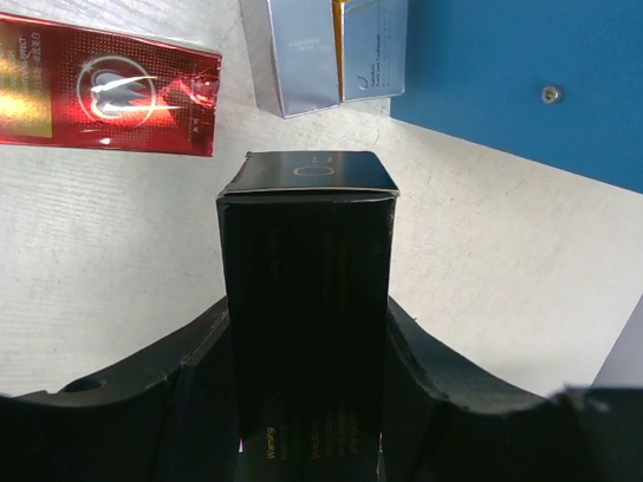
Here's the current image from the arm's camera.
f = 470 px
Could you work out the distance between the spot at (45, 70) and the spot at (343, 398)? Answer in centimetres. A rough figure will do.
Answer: 19
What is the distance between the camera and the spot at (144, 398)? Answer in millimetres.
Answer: 66
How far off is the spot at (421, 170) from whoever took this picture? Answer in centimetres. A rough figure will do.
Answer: 38
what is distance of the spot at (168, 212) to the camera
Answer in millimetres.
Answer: 296
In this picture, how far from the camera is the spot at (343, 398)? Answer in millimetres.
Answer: 118
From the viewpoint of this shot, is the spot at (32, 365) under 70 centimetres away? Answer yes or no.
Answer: Yes
